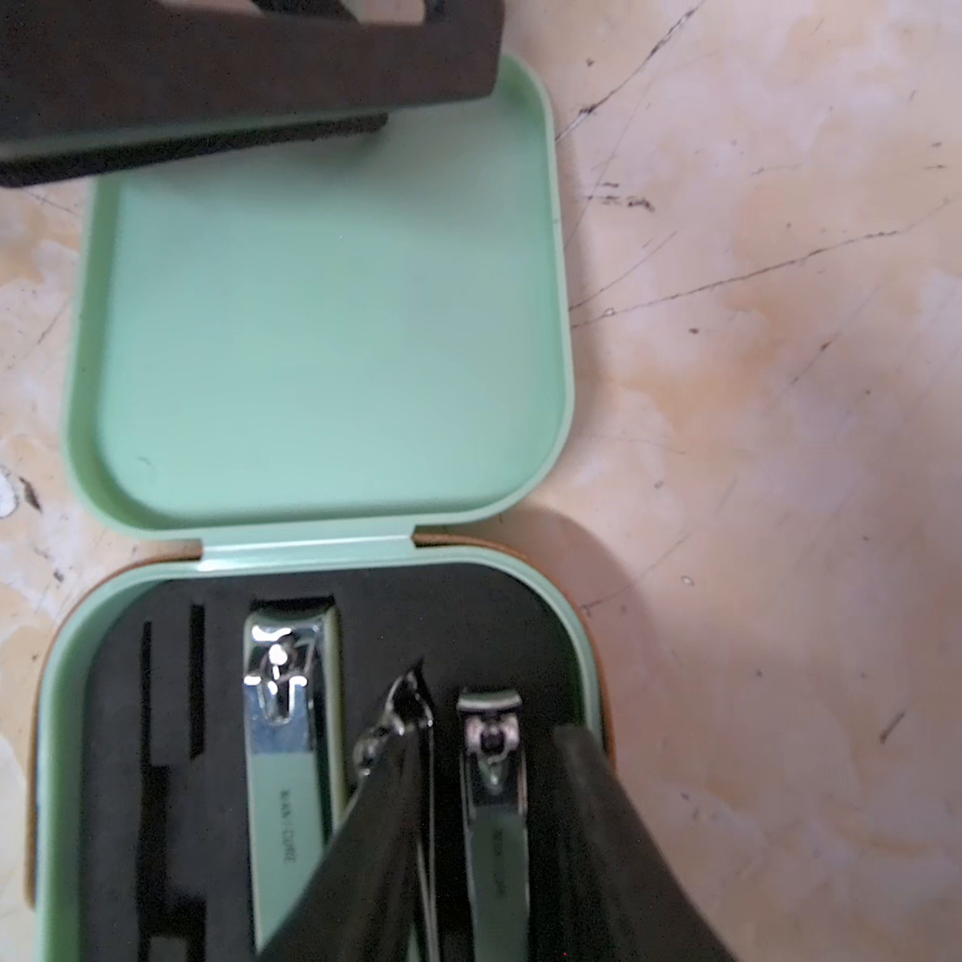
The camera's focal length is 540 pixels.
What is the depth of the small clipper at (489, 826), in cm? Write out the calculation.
Real size ~ 1.3 cm
Edges: (462, 828), (527, 824)
Size in the image = sqrt((527 - 462)**2 + (828 - 824)**2) = 65 px
Distance = focal length * real size / size in the image = 540 * 1.3 / 65 = 10.8 cm
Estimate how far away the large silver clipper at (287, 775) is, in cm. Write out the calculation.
Real size ~ 1.9 cm
Edges: (247, 777), (342, 773)
Size in the image = sqrt((342 - 247)**2 + (777 - 773)**2) = 95 px
Distance = focal length * real size / size in the image = 540 * 1.9 / 95 = 10.8 cm
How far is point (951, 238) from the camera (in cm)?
12.5
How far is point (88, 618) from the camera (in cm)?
10.8
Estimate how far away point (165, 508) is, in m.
0.119
